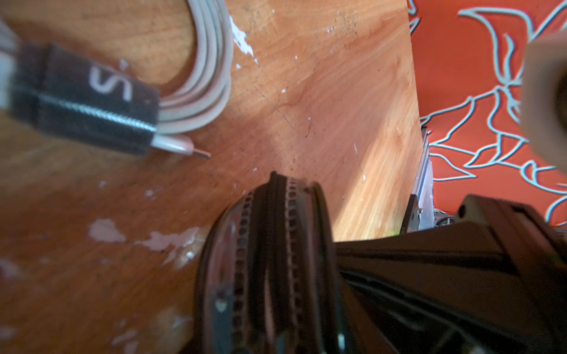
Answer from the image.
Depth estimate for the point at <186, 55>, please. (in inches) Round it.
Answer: 3 inches
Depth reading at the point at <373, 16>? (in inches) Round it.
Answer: 8 inches
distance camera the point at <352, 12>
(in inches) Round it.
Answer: 7 inches
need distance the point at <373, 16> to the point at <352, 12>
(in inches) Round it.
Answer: 2 inches
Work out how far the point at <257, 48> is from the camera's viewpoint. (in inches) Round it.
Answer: 4 inches
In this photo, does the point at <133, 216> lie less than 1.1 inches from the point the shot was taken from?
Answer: No
